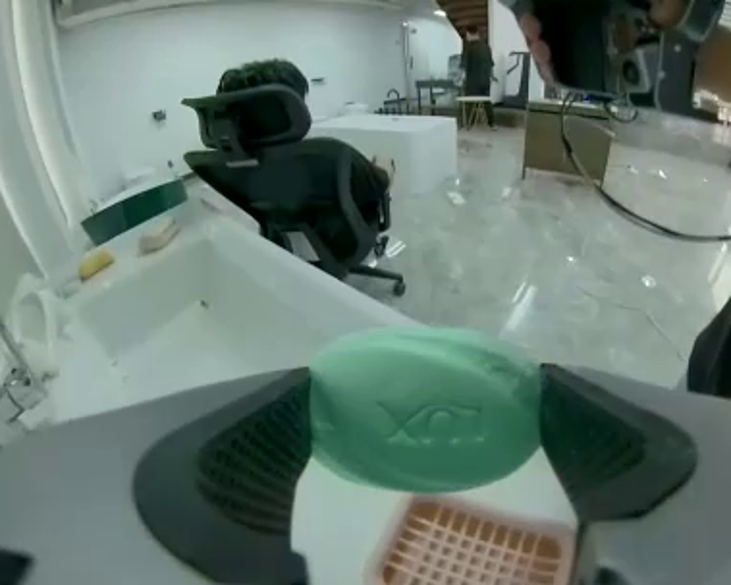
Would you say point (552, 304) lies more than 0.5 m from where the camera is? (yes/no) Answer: yes
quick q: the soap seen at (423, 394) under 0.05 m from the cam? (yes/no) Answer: no
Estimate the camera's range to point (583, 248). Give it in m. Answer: 1.55
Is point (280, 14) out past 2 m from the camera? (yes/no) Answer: yes
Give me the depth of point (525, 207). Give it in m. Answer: 2.07
